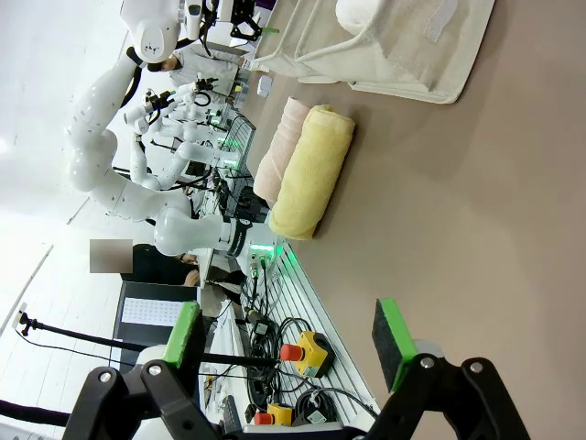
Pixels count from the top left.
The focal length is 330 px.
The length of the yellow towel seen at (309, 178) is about 8.2 in.
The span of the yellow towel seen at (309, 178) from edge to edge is 3.1 in.
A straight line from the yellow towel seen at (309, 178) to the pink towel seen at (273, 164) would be 7.1 in long.
